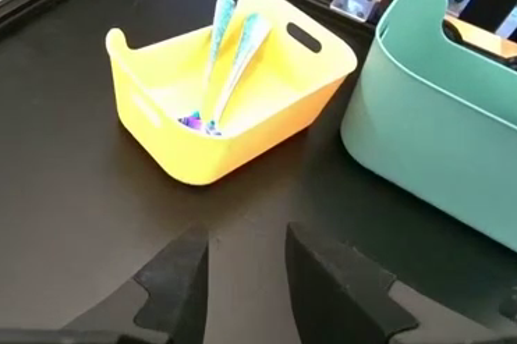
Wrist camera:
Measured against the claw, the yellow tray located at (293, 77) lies right.
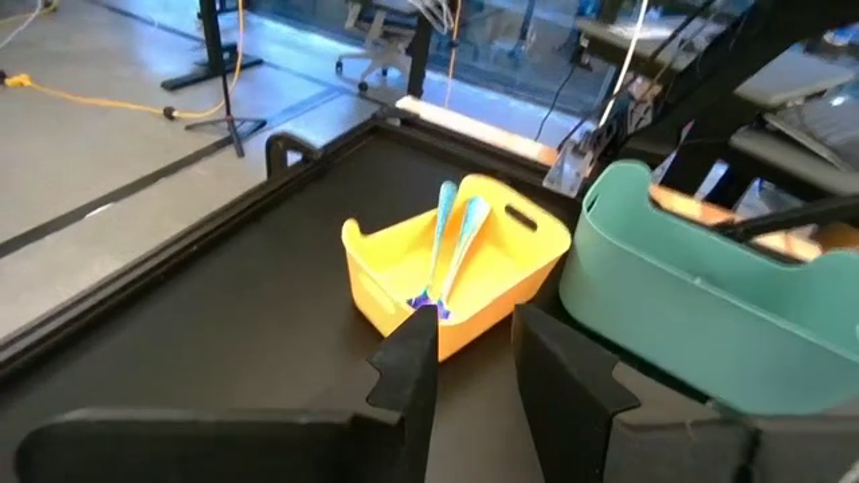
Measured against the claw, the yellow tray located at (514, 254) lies right.
